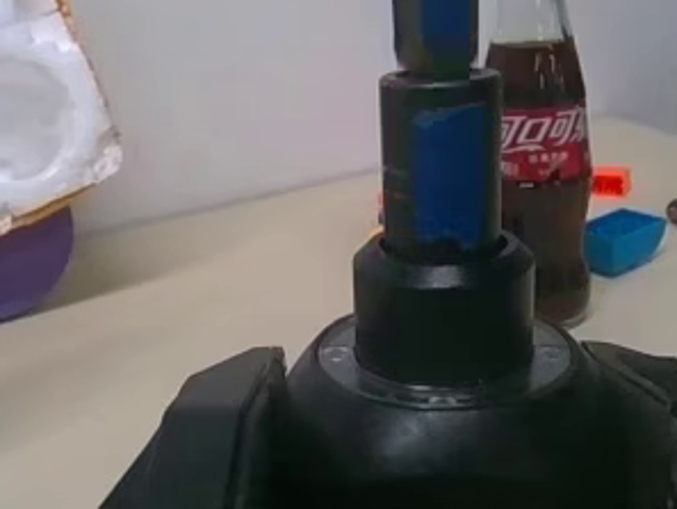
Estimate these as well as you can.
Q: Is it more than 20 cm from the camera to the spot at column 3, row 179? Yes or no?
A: Yes
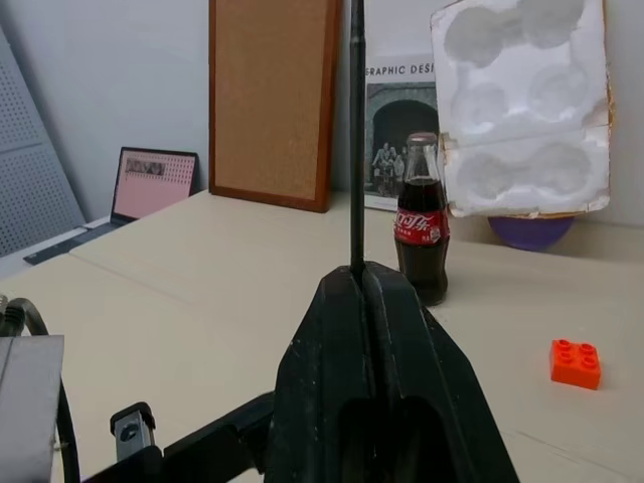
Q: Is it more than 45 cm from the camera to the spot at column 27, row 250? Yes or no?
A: Yes
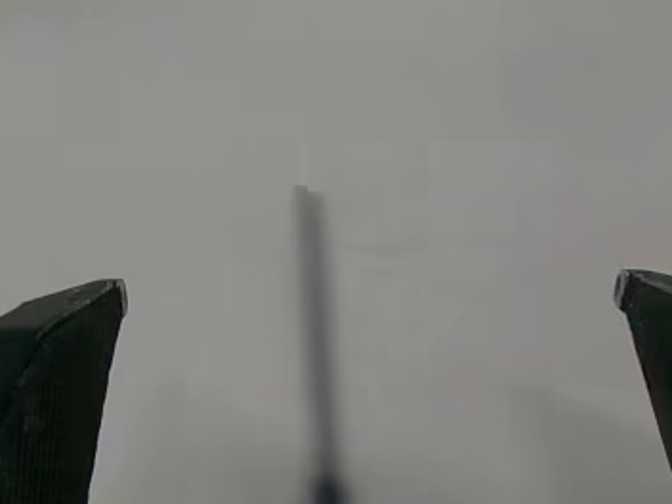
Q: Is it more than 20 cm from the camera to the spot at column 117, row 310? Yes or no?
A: No
